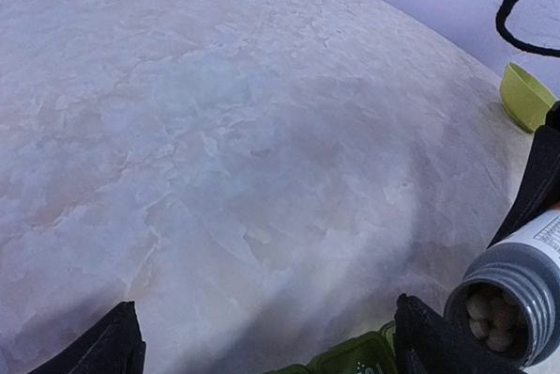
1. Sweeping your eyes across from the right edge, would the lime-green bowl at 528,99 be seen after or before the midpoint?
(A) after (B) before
B
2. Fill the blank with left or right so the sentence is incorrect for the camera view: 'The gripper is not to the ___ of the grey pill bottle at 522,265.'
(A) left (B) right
A
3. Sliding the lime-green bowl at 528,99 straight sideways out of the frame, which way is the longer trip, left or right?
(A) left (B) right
A
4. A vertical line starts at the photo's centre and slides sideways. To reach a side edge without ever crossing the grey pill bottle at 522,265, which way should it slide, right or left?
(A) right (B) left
B
